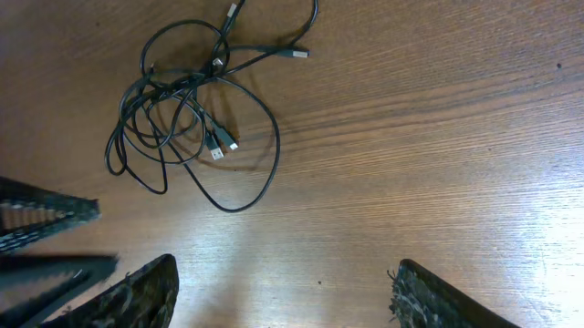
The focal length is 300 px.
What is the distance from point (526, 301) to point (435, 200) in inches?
4.97

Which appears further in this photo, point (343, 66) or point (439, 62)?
point (343, 66)

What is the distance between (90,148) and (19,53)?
17.6cm

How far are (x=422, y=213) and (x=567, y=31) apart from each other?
17.5 cm

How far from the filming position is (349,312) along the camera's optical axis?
35.6 centimetres

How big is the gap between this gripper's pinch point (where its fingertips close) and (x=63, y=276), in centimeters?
16.0

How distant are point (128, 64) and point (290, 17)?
22.2cm

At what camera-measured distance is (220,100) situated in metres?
0.332

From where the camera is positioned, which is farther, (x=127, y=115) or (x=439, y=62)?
(x=127, y=115)

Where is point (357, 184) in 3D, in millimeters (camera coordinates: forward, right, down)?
(302, 69, 22)

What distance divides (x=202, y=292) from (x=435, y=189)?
1.201 feet

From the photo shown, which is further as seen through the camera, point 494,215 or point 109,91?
point 109,91

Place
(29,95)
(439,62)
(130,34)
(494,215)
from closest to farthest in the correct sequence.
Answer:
1. (439,62)
2. (494,215)
3. (130,34)
4. (29,95)

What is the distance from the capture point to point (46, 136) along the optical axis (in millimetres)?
478

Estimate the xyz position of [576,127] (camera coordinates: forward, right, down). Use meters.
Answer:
(0.222, 0.216, -0.027)

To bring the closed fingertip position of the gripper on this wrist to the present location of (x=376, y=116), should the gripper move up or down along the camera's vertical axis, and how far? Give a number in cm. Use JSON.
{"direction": "up", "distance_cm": 7.8}

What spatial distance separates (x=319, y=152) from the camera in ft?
1.006

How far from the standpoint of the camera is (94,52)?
38.2 cm

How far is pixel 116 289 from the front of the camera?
0.224 ft

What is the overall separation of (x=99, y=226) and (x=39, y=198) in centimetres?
33.3

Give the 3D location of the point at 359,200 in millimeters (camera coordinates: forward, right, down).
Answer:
(306, 73, 39)

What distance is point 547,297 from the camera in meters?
0.267

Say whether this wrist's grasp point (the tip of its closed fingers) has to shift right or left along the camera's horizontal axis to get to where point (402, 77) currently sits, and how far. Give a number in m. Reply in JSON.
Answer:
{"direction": "right", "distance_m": 0.099}

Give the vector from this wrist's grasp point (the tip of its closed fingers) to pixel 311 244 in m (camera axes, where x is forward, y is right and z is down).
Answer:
(0.252, 0.026, 0.061)

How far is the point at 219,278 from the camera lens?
42.5cm

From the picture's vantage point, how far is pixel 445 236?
0.284 meters

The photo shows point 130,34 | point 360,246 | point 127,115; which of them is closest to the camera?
point 360,246
